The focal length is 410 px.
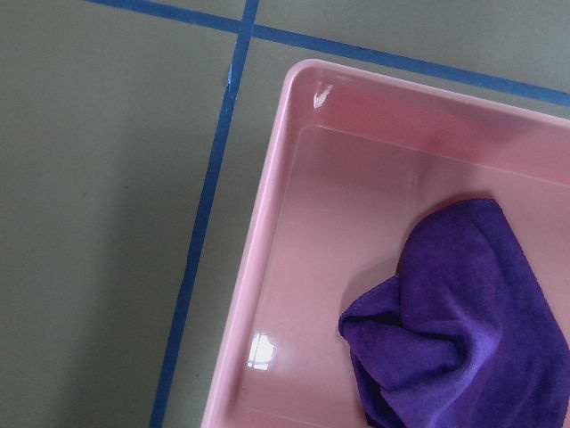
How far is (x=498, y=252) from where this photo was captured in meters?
0.299

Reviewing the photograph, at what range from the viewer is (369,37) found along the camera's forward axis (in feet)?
1.038

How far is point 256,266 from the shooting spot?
0.849 feet

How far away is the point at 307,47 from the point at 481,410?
298 mm

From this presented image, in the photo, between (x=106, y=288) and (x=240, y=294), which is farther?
(x=106, y=288)

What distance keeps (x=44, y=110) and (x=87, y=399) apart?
22.8cm

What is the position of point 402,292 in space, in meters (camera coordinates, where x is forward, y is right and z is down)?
(0.281, 0.079, 0.054)

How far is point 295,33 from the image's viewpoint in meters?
0.318

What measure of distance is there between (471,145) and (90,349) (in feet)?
1.049

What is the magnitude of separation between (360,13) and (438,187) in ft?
0.480

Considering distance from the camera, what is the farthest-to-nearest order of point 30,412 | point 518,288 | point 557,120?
point 30,412 > point 518,288 > point 557,120

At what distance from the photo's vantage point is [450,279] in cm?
28.2

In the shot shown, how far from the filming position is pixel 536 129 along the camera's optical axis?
0.226m

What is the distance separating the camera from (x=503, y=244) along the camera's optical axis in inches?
11.77

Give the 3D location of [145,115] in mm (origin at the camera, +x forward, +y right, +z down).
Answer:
(320, -109, -75)

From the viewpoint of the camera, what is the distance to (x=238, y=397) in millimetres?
315

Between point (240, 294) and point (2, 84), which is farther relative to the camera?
point (2, 84)

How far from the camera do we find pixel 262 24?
0.318 meters

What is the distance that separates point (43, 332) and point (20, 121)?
0.166 m

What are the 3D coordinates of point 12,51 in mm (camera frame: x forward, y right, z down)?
(322, -215, -127)

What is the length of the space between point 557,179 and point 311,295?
0.662 ft

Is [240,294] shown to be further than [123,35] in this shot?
No

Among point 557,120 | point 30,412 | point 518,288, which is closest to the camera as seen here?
point 557,120
